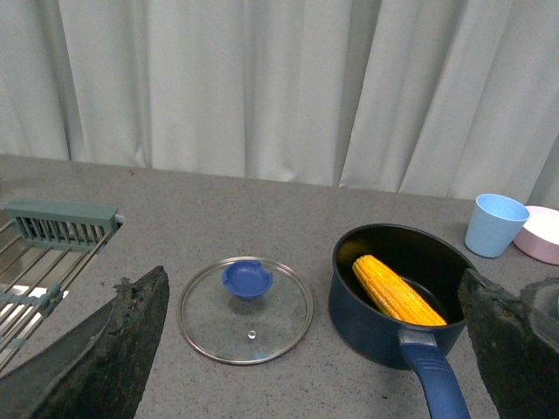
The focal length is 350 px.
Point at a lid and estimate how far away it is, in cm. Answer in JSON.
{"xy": [233, 329], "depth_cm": 41.5}
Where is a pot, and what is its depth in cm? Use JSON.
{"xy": [425, 261], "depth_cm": 46.3}
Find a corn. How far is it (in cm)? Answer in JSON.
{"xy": [393, 296], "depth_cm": 39.3}
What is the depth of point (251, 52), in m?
0.612
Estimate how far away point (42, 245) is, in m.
0.629
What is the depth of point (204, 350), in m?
0.387
